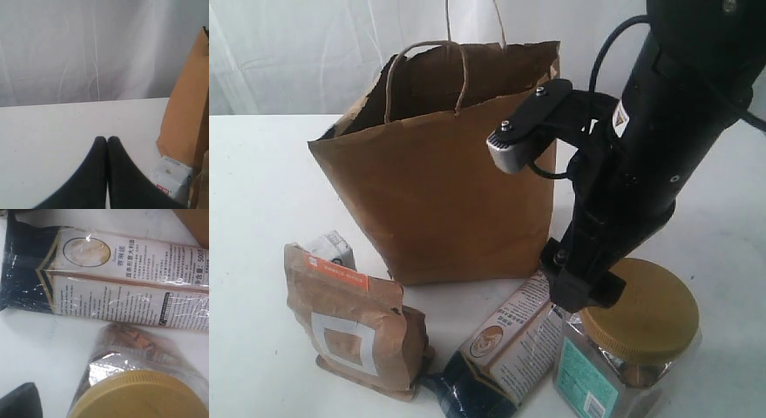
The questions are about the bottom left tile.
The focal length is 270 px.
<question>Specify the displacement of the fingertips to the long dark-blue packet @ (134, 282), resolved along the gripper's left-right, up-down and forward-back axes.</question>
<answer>You'd move 1.0 cm to the left, 2.3 cm up and 16.6 cm forward.</answer>
